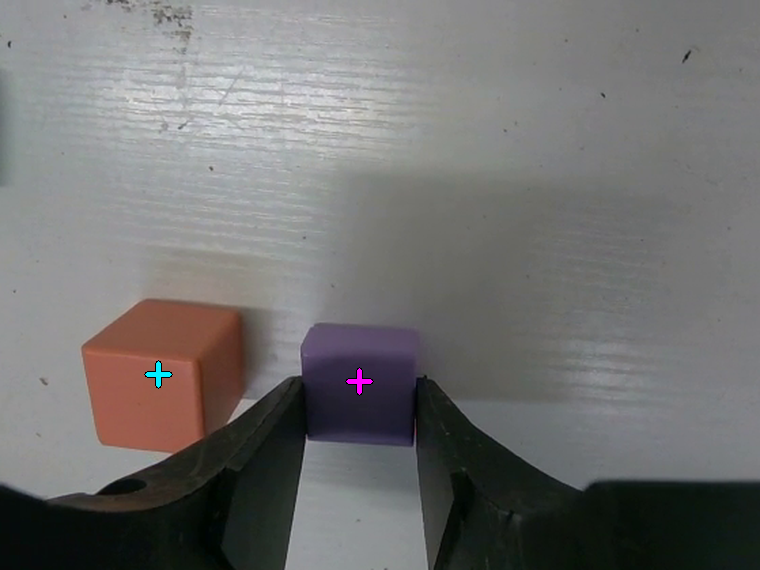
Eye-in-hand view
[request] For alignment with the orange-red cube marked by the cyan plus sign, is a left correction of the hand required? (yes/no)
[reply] yes
